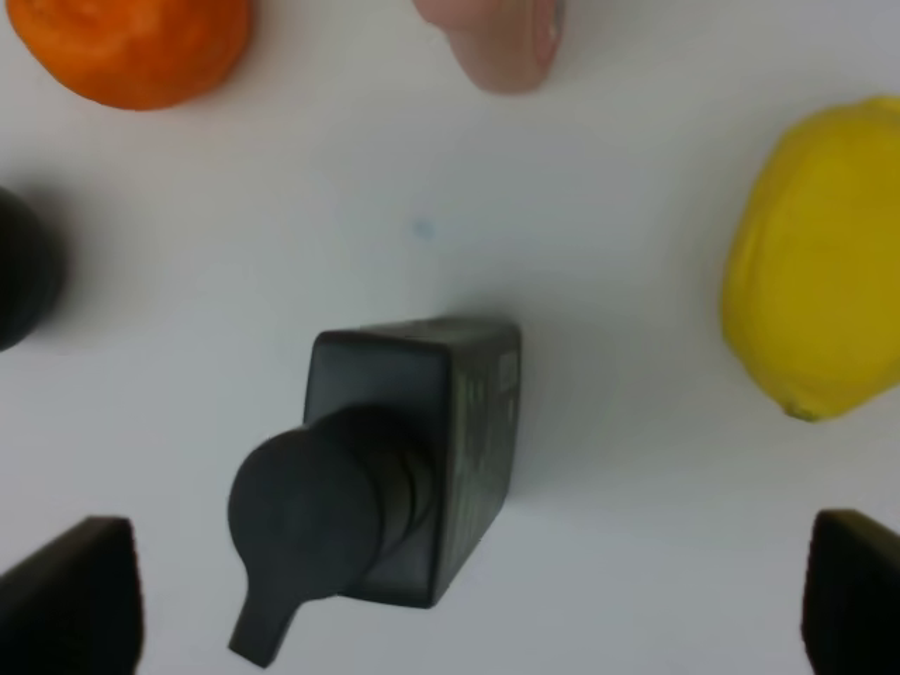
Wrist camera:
### Tell me whether the lemon near (821, 274) is left or right of the end effector. Tell me briefly.
Right!

### Please estimate how far the lemon near (821, 274) lies ahead of the gripper tips along its pointing axis. Roughly is fine. Tell me briefly.
Around 4 in to go.

